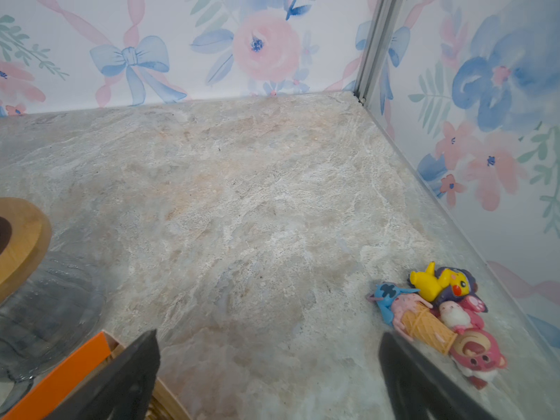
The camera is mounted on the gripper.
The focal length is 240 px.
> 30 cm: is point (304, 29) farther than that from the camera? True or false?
True
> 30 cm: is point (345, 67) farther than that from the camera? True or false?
True
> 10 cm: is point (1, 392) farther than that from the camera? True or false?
True
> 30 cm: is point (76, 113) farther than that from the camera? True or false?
True
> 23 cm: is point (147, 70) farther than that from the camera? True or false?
True
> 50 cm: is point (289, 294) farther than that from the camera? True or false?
False
